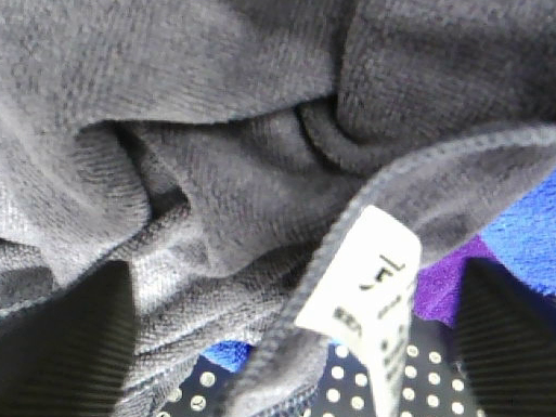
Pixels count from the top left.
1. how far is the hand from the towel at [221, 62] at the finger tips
roughly 5.5 cm
